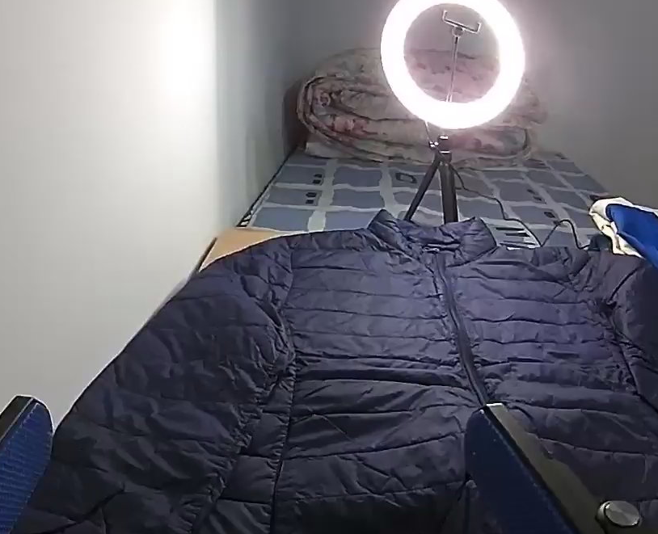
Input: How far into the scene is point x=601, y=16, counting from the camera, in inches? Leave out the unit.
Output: 58.3
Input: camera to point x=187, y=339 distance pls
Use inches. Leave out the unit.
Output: 21.6
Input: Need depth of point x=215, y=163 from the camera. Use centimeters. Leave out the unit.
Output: 81.8
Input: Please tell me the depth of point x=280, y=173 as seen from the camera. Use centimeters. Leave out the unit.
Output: 127.5
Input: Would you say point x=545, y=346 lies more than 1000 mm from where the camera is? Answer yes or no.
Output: No.
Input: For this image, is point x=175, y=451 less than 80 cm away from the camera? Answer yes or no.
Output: Yes.
